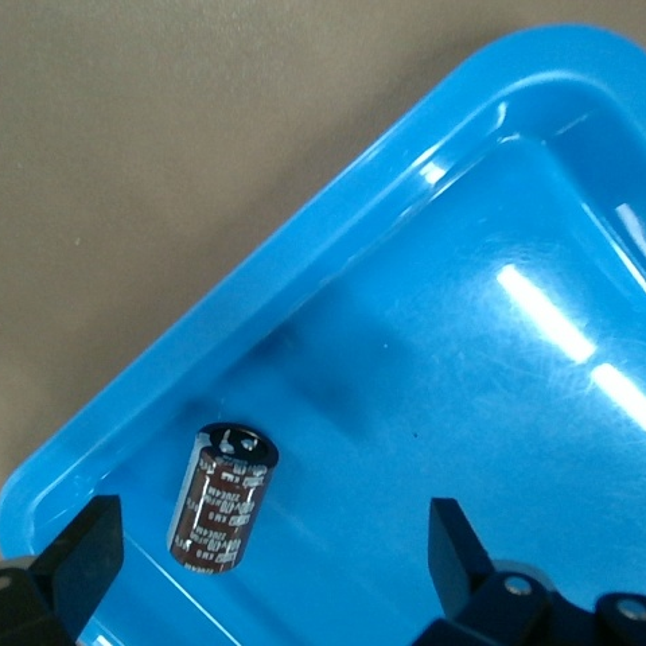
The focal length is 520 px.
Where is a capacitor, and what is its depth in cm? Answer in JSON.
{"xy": [224, 498], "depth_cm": 17.4}
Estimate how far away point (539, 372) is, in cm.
18.3
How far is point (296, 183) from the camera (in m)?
0.176
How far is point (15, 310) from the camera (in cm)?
19.8
